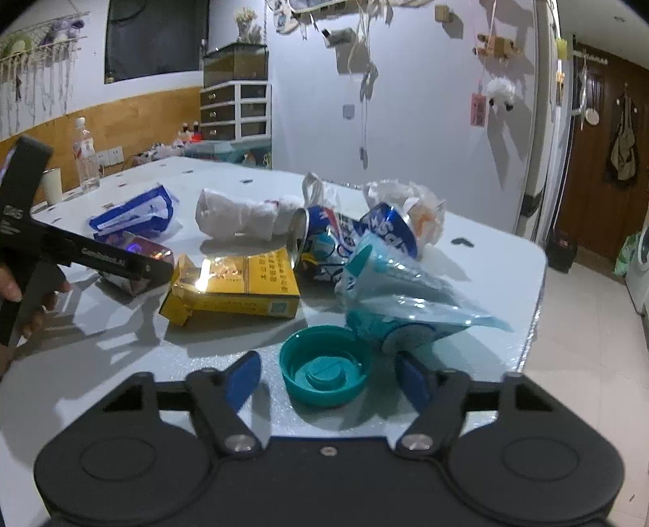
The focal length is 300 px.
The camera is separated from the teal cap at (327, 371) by 6.1 inches.
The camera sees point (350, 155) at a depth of 43.3 inches.
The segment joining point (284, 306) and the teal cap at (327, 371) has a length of 2.5 inches.
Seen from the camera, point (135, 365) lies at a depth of 6.5 inches.
